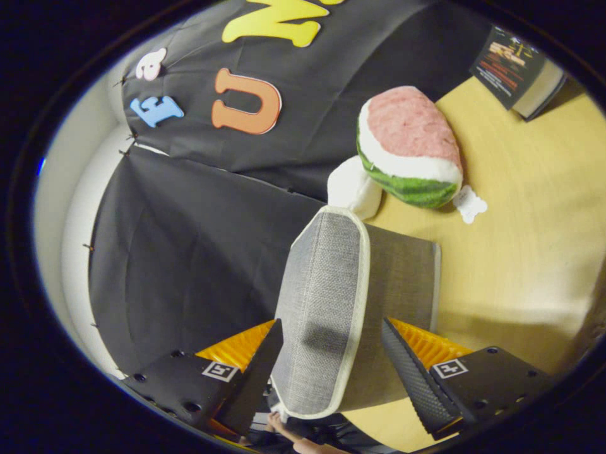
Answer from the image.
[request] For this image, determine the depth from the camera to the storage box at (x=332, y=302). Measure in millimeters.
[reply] 149
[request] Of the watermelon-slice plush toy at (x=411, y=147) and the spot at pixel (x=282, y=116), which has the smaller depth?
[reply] watermelon-slice plush toy at (x=411, y=147)
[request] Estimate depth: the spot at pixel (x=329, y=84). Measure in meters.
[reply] 0.446
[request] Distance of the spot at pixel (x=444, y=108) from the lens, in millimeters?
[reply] 270
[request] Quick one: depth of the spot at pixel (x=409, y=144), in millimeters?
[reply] 212
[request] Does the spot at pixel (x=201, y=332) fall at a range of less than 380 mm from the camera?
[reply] no
